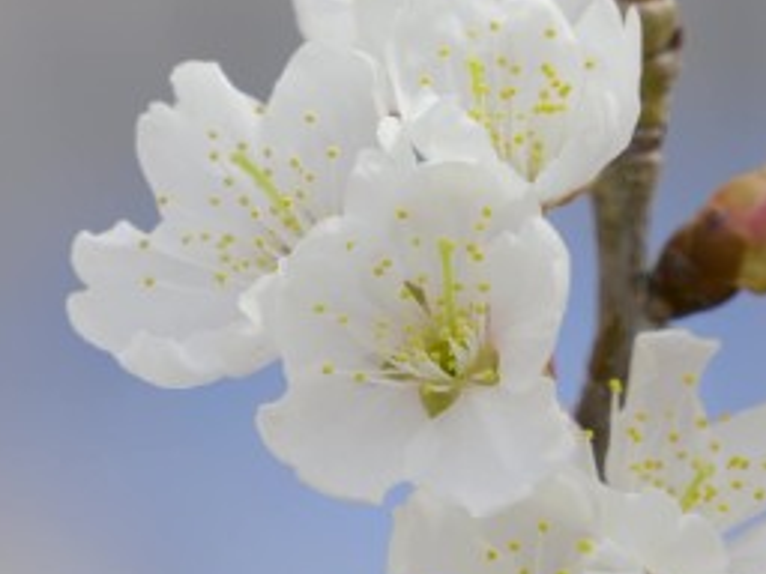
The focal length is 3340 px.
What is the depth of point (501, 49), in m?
0.233
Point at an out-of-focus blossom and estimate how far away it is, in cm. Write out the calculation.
Location: (222, 216)
Edges: (121, 363), (336, 49)
Size in the image = √((336 − 121)² + (363 − 49)²) = 381 px
True size ≈ 2.7 cm
Depth = focal length × true size ÷ size in the image = 3340 × 2.7 ÷ 381 = 23.7 cm
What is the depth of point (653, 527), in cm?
21.8
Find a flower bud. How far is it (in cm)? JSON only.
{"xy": [746, 237], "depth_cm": 23.9}
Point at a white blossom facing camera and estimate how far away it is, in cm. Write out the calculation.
Location: (423, 336)
Edges: (381, 497), (459, 115)
Size in the image = √((459 − 381)² + (497 − 115)²) = 390 px
True size ≈ 2.6 cm
Depth = focal length × true size ÷ size in the image = 3340 × 2.6 ÷ 390 = 22.3 cm
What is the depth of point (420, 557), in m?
0.220
